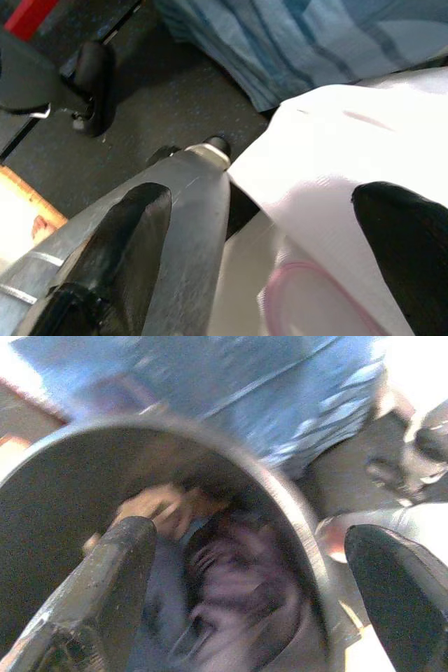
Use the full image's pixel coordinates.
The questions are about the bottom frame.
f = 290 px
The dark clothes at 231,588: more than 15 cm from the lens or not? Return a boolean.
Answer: true
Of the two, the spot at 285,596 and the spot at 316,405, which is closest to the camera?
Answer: the spot at 285,596
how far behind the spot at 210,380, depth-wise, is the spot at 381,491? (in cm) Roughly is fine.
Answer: roughly 48 cm
